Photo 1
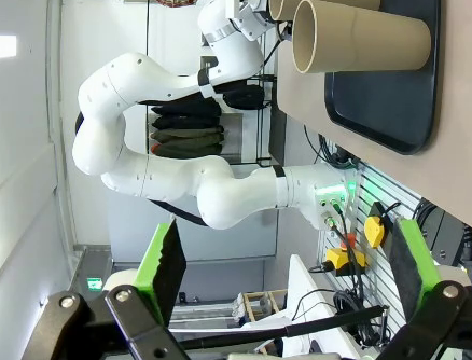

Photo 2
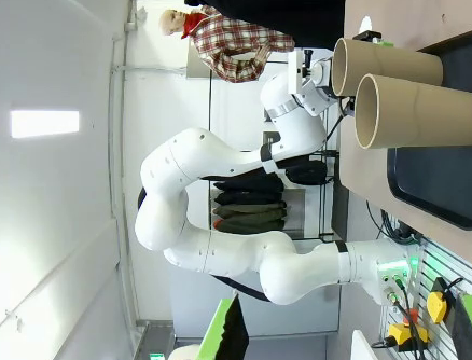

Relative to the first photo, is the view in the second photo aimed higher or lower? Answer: Higher.
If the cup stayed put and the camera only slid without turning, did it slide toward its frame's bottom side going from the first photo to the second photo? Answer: No.
